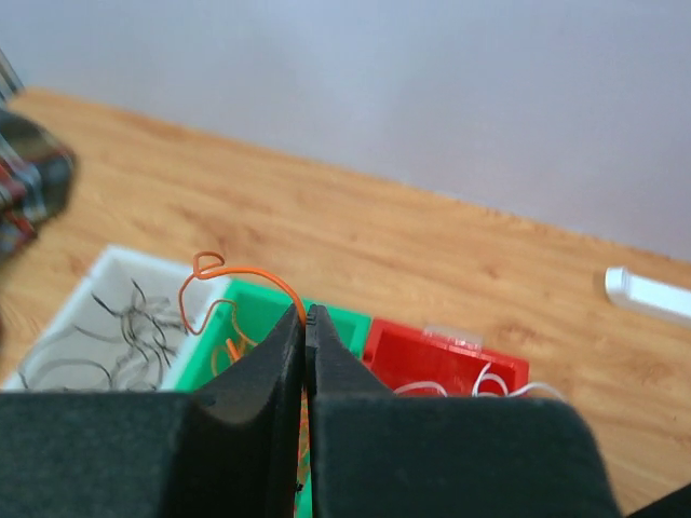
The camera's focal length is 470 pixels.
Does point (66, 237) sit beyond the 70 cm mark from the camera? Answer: no
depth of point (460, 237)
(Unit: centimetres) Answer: 51.4
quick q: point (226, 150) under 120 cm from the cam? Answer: yes
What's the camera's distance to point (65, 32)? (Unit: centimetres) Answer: 56.2
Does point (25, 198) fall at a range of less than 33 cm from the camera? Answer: no
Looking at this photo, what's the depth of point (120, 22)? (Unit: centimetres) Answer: 51.8
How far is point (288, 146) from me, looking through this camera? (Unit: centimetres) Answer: 57.8
